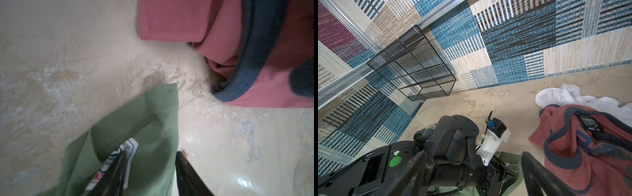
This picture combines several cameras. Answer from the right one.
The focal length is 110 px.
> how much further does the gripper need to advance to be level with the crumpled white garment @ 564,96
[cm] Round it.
Moving straight along its axis, the tool tip reaches the level of the crumpled white garment @ 564,96 after 24 cm.
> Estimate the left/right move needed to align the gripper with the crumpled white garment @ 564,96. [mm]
The side-to-side move that centers the gripper on the crumpled white garment @ 564,96 is 282 mm to the right.
